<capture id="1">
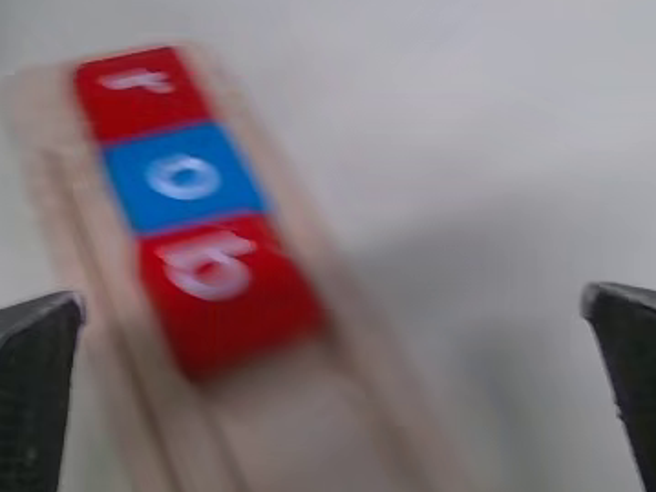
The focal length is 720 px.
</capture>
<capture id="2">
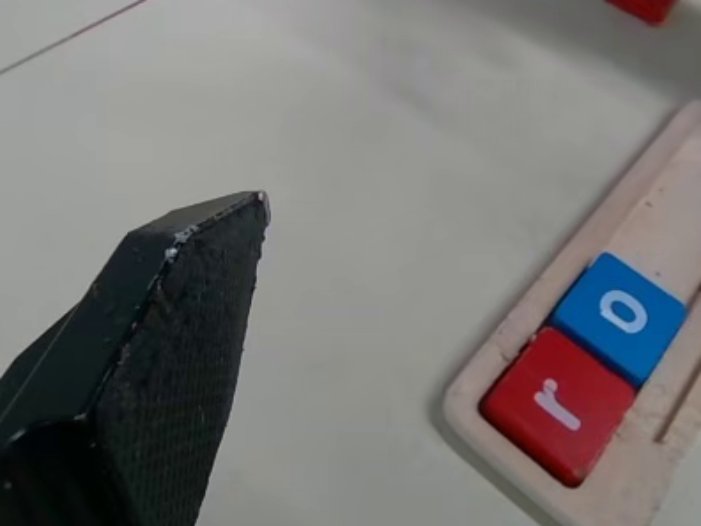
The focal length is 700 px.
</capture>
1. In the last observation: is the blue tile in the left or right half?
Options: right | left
right
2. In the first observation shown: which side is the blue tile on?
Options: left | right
left
